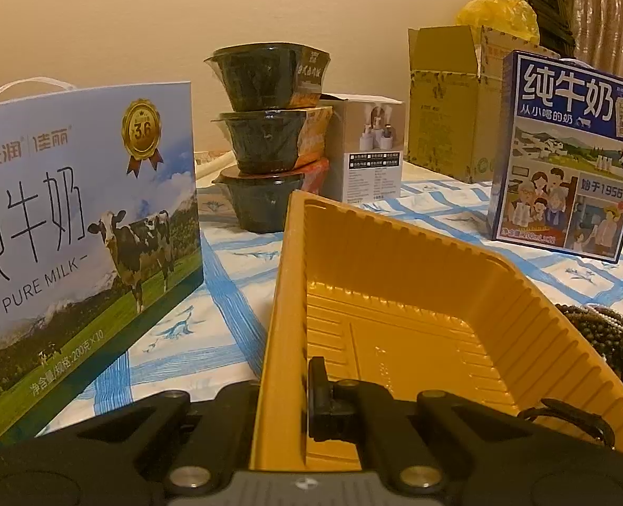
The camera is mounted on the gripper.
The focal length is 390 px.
the spot at (429, 359) depth from viewpoint: 26.1cm
the spot at (64, 265) depth from viewpoint: 22.0cm
the spot at (512, 107) depth from viewpoint: 47.5cm
the spot at (613, 252) depth from viewpoint: 48.7cm
